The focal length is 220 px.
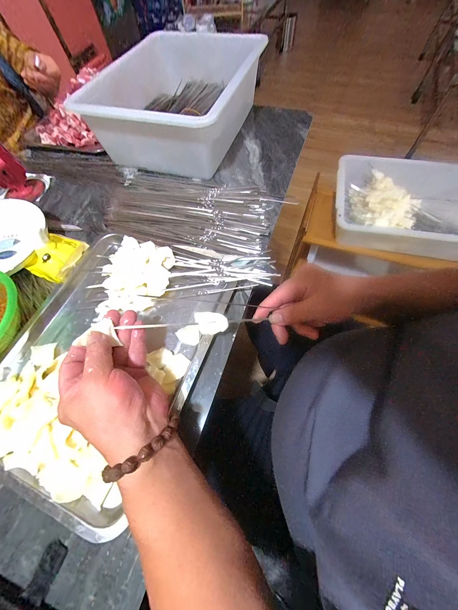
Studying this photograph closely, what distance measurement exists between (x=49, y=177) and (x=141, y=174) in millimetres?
219

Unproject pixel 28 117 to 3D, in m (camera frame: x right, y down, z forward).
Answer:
(-0.643, -0.603, 0.693)

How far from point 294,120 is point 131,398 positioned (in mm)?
755

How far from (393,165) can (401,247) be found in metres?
0.24

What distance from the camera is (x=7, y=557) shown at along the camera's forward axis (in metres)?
0.24

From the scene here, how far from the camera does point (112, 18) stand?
5.377ft

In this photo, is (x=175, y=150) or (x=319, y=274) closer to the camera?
(x=319, y=274)

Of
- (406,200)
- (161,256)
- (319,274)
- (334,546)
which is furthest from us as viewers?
(406,200)

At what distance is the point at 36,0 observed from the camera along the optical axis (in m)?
1.24

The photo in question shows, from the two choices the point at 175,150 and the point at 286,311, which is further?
the point at 175,150

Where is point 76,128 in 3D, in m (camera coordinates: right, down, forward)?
(-0.383, -0.445, 0.543)

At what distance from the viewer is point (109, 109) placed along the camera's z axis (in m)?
0.40

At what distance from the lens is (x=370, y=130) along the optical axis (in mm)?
1890

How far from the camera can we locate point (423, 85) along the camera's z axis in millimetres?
1619

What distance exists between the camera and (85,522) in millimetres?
243

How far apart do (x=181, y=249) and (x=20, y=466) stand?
0.37m

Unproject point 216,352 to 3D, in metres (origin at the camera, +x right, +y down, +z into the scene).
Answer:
(-0.018, 0.072, 0.333)

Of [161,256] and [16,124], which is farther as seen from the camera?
[16,124]

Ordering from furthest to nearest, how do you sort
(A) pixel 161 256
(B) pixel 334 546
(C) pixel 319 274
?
(A) pixel 161 256
(C) pixel 319 274
(B) pixel 334 546

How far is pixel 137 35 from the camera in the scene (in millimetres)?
1779

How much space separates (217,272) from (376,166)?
0.58m

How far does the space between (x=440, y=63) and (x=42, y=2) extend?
8.038 ft

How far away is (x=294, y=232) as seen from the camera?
1369 mm
